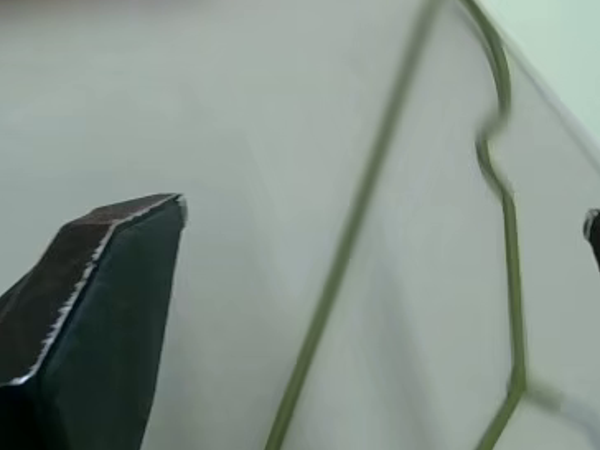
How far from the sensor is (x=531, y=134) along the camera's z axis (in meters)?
0.276

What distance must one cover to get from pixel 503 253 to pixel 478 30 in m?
0.100

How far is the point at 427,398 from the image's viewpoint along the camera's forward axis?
20.2 cm

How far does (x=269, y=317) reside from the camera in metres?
0.185

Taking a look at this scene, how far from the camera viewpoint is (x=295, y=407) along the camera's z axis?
18.0 cm

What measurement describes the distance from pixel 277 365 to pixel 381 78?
0.113m

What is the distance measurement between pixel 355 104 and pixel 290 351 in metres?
0.091

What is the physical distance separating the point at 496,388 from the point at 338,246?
0.072 meters

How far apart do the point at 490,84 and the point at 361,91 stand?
7.0cm

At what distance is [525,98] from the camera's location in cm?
28.2

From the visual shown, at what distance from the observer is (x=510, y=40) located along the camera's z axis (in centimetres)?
27.0

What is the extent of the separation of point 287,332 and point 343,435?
32 millimetres

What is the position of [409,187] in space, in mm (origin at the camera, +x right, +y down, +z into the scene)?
(39, -14, 227)

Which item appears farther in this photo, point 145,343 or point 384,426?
point 384,426

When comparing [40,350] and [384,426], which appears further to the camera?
[384,426]

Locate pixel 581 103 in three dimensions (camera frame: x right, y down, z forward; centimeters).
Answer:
(12.6, -5.5, 28.1)

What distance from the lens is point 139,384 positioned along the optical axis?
79 mm

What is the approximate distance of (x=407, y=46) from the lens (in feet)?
0.809

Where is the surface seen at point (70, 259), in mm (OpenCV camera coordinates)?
(-24, 4, 71)

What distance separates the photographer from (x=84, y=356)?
6.5 cm
